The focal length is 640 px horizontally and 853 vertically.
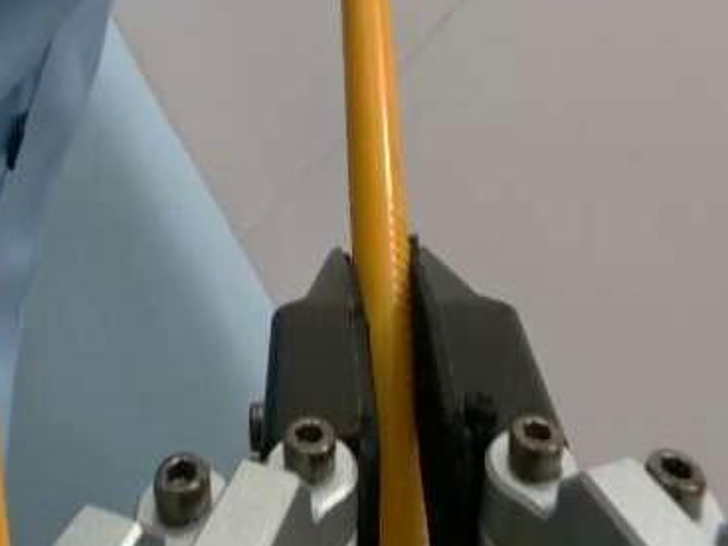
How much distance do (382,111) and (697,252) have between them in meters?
0.505

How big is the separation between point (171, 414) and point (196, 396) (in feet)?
0.078

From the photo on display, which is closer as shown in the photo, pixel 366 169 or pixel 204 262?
pixel 366 169

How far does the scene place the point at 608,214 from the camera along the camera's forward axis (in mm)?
574

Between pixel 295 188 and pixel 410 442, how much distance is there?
0.525m

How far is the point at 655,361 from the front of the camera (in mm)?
551

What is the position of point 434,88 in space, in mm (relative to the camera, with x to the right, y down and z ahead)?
(65, -131, 615)

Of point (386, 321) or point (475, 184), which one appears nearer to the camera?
point (386, 321)

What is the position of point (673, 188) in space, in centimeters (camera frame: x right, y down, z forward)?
(26.5, -5.4, 56.9)

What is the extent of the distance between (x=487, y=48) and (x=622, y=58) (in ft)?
0.386

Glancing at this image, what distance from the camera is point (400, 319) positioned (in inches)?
4.87

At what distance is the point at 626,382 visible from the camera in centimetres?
55.2

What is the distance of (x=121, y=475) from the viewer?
1.672 feet

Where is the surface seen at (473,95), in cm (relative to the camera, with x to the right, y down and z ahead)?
(10.1, -12.3, 60.8)

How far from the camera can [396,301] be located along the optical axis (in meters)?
0.125

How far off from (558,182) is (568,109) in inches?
2.03

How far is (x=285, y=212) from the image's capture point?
24.79 inches

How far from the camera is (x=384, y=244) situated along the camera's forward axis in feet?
0.420

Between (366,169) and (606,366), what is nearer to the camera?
(366,169)

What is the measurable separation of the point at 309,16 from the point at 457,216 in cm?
21.6

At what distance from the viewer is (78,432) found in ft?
1.705
